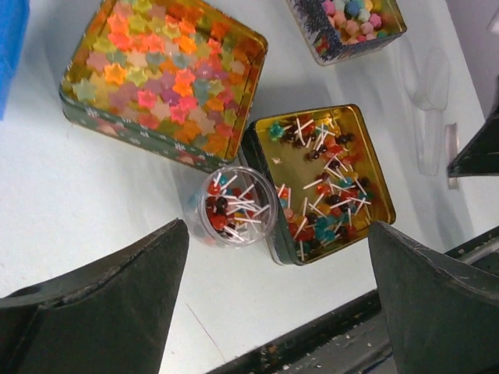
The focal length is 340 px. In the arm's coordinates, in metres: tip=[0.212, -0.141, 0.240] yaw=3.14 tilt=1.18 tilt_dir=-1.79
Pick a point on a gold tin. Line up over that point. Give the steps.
Gold tin: at (298, 174)
Spot straight below the gripper: (171, 252)
Error right in the image ≈ 0.156 m
Error up in the image ≈ 0.105 m
Image right, in the arm's axes = (cos(yaw), sin(yaw)) = (cos(3.14), sin(3.14)) = (-1.000, 0.002)
Image up, in the arm's axes = (-sin(yaw), cos(yaw)) = (-0.002, -1.000)
Move = error right × image right + error up × image up = 0.156 × (-1.000, 0.002) + 0.105 × (-0.002, -1.000) = (-0.156, -0.105) m
Goal = tip + move = (0.212, -0.141) + (-0.156, -0.105) = (0.056, -0.246) m
Distance to move = √((-0.156)² + (-0.105)²) = 0.188 m
Lined up already (within 0.02 m)? 0.188 ≥ 0.02, so no
